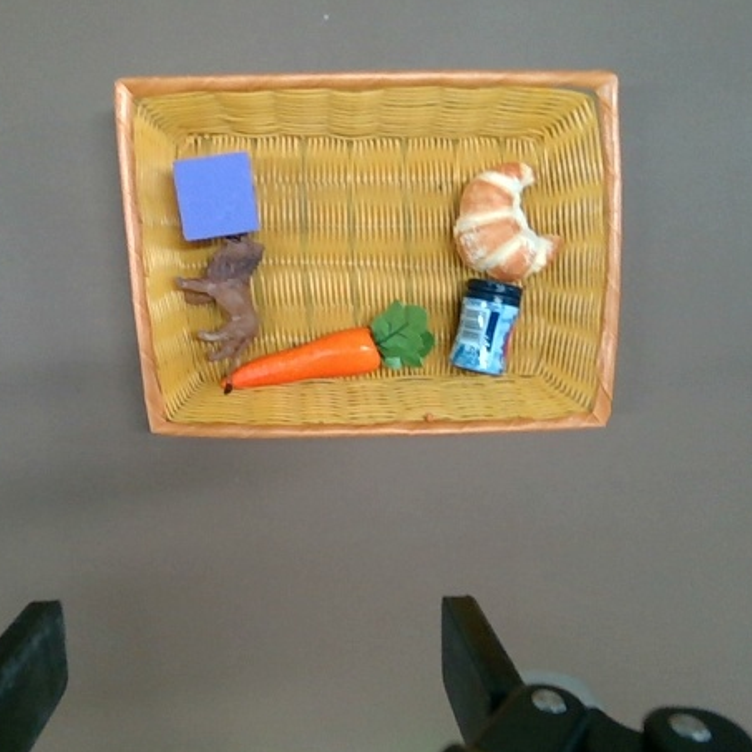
Prompt: Please estimate how far the purple cube lies ahead of the gripper tips along its pointing axis. [metres] Return JSON.
Response: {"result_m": 0.35}

Prompt: which way in the cam pic up or down so the jaws face the croissant
Return JSON.
Response: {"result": "up"}

Prompt: To center the gripper on the purple cube, go left or right? Return JSON.
Response: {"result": "left"}

Prompt: gripper cam: up or down to line up with the purple cube? Return JSON.
Response: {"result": "up"}

